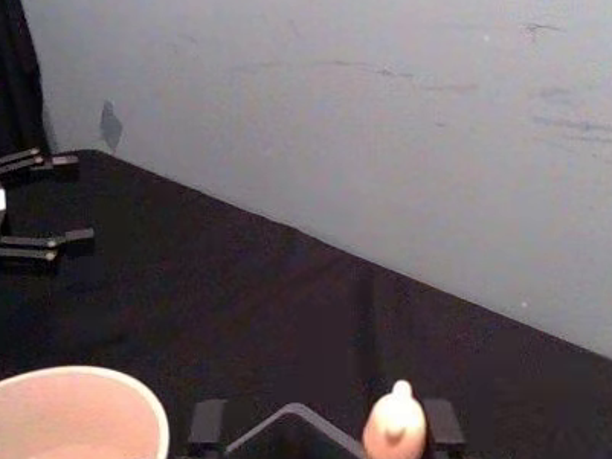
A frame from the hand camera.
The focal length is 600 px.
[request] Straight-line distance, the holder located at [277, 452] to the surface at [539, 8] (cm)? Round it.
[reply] 32 cm
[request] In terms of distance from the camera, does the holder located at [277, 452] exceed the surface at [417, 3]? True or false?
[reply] false
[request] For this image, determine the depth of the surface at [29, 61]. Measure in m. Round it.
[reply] 0.93 m
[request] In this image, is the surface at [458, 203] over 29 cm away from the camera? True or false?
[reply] true
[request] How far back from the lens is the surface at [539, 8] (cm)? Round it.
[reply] 38 cm
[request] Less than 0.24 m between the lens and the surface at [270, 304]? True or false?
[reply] false
